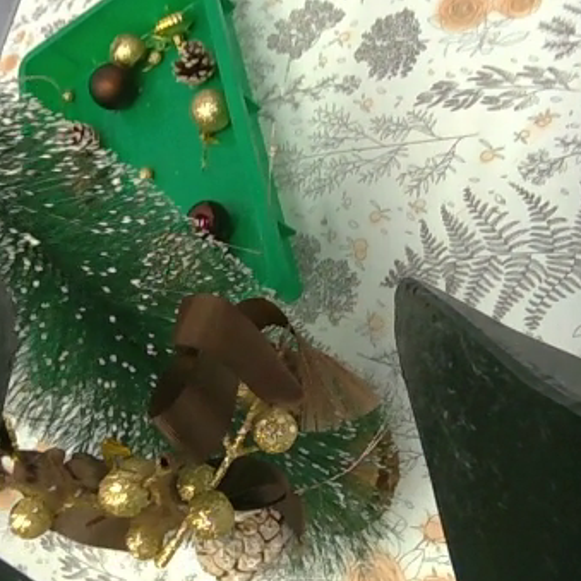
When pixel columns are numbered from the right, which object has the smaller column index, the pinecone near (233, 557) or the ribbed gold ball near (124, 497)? the pinecone
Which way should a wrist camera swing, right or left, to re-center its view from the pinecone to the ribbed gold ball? left
